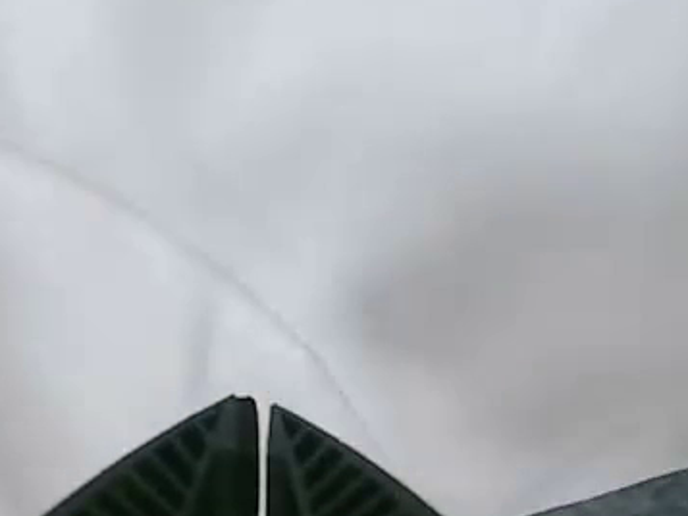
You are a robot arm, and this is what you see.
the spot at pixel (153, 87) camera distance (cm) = 13.2
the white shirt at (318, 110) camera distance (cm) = 13.3
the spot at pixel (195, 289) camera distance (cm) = 14.9
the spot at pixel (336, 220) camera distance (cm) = 14.2
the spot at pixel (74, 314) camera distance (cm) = 15.3
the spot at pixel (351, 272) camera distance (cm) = 14.6
